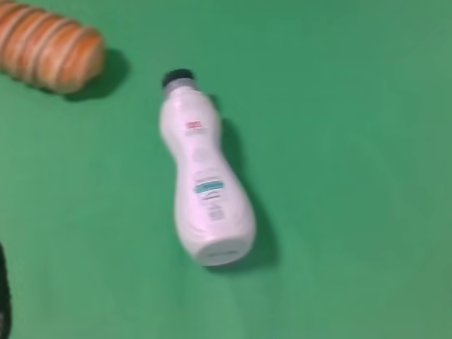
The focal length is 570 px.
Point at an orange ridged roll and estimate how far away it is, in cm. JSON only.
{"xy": [40, 47], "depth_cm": 44.1}
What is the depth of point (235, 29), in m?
0.500
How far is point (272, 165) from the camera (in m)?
0.407
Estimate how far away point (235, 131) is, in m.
0.429
